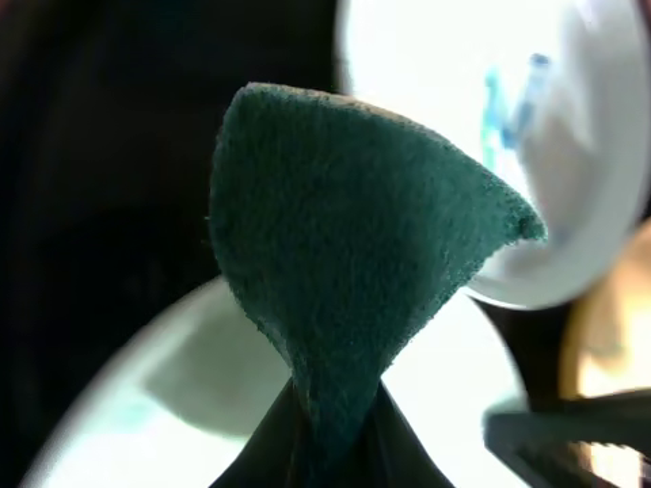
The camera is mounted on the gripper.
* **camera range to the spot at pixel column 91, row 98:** 130 millimeters.
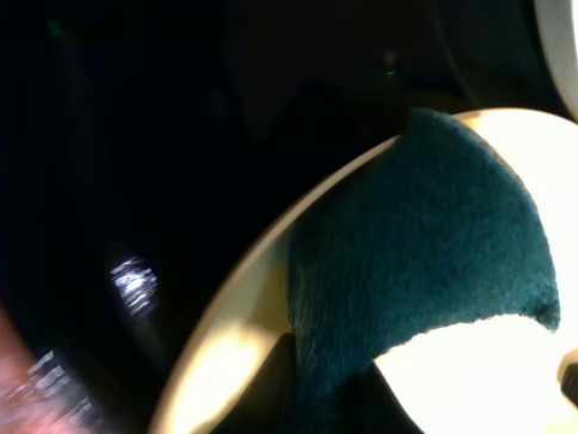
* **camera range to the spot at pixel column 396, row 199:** 83 millimeters.
